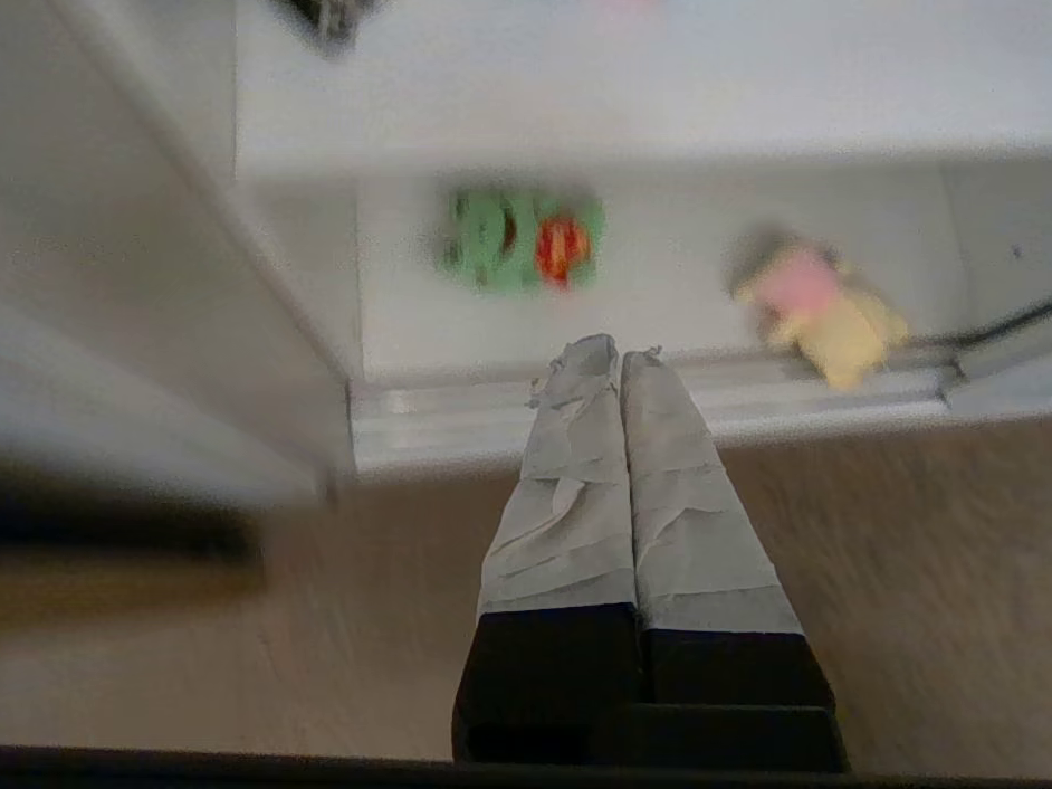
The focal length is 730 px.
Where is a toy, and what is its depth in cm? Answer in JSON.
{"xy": [837, 321], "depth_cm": 79.7}
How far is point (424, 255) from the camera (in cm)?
82.9
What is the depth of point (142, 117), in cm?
33.9
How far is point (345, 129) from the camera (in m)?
0.376
